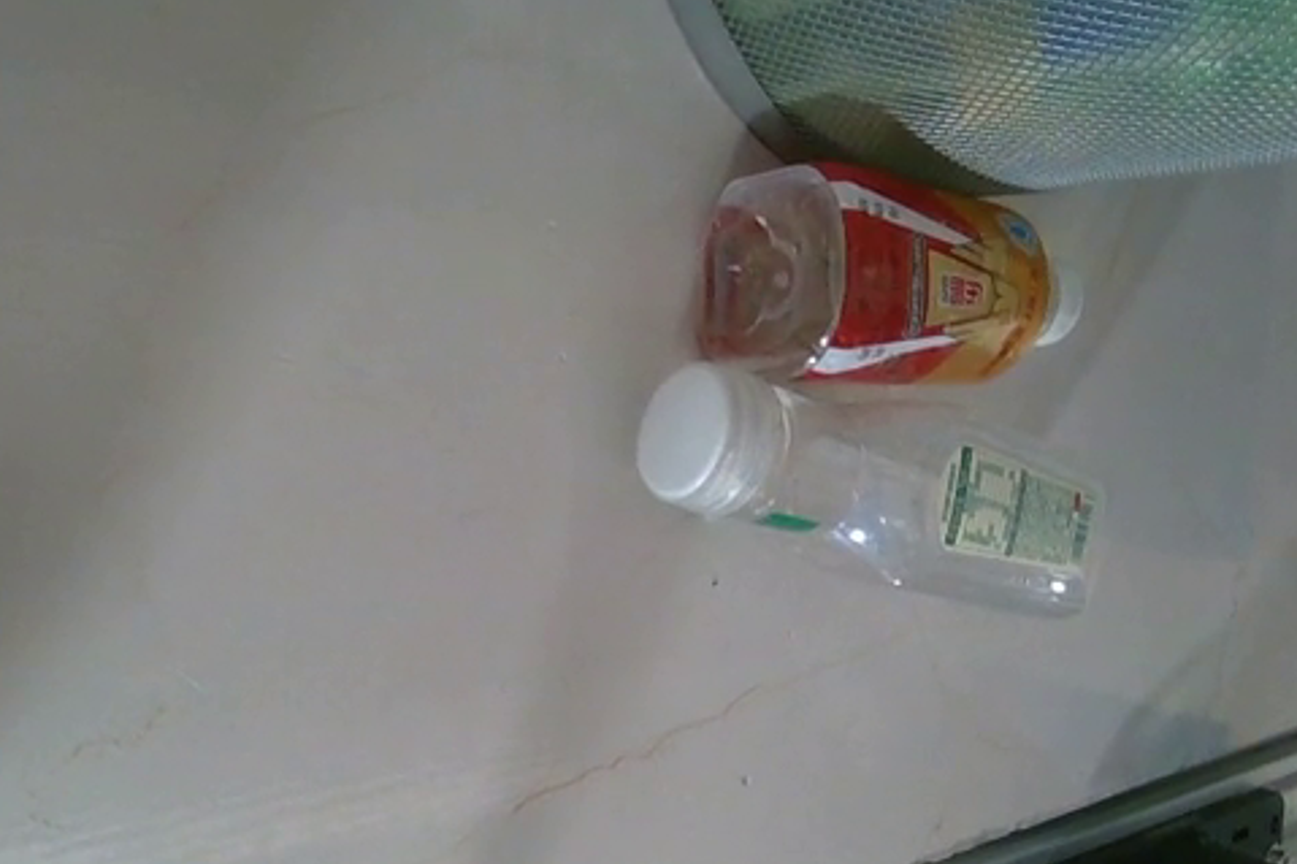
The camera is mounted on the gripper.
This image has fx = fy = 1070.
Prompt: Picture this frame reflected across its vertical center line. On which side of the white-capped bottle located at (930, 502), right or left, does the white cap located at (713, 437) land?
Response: right

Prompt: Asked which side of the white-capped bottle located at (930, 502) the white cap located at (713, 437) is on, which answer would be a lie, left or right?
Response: right

